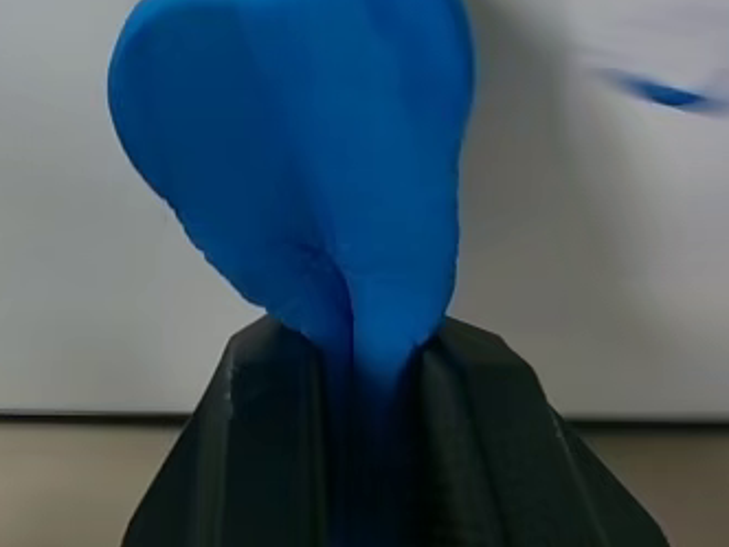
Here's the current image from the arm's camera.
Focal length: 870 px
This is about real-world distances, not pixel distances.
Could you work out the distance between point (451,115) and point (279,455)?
approximately 3.5cm
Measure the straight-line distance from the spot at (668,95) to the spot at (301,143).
approximately 4.5cm
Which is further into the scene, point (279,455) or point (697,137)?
point (697,137)
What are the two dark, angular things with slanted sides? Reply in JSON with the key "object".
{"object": "gripper fingers"}
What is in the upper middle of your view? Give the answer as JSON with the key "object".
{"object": "soft-looking blue item with a crease in it"}
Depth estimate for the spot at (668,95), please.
approximately 10.1cm
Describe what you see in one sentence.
My dark gripper fingers are pinching a soft-looking blue item in front of a pale surface, with a small blurry blue patch at the upper right and a beige area along the bottom.
